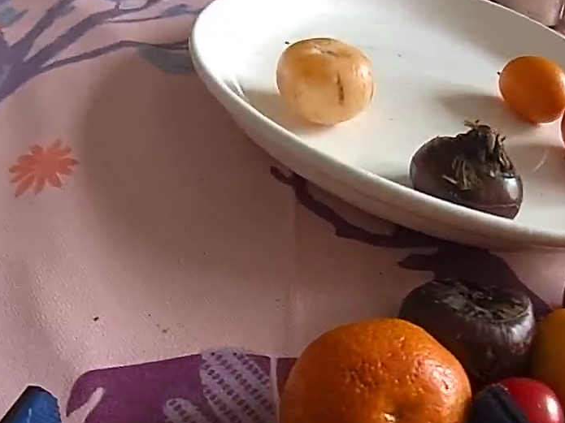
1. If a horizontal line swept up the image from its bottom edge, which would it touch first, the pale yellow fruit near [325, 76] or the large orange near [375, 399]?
the large orange
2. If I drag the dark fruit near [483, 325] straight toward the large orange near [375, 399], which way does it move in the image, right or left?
left
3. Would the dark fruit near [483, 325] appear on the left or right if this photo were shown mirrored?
left
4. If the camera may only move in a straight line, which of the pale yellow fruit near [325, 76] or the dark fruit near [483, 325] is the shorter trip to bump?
the dark fruit
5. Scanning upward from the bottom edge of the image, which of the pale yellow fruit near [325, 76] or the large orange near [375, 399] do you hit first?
the large orange
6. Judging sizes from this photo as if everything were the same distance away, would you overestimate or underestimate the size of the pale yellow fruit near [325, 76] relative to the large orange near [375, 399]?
underestimate
